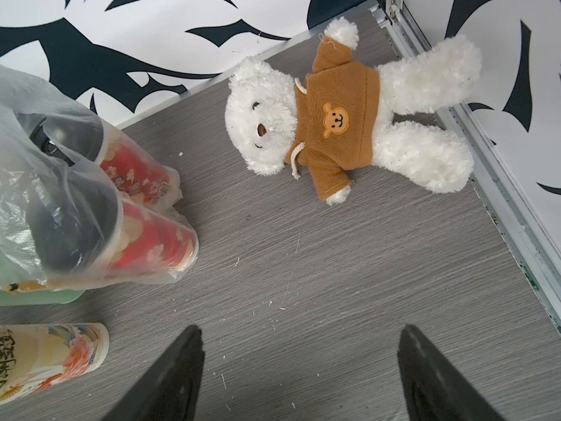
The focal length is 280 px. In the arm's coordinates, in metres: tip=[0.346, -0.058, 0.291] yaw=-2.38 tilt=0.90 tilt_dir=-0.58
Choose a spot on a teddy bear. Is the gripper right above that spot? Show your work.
Teddy bear: pixel (331, 119)
Where the gripper would land: (369, 316)
Offset right in the image ≈ -0.023 m
Offset up in the image ≈ 0.209 m
Image right, in the arm's axes = (cos(yaw), sin(yaw)) = (cos(-2.38), sin(-2.38)) = (-0.724, -0.690)
Image up, in the arm's axes = (-sin(yaw), cos(yaw)) = (0.690, -0.724)
Move = offset right × image right + offset up × image up = -0.023 × (-0.724, -0.690) + 0.209 × (0.690, -0.724) = (0.161, -0.135) m
Goal = tip + move = (0.346, -0.058) + (0.161, -0.135) = (0.507, -0.193) m
Length of the move = √(0.161² + (-0.135)²) = 0.210 m
Lined up (within 0.02 m)? 0.210 ≥ 0.02, so no
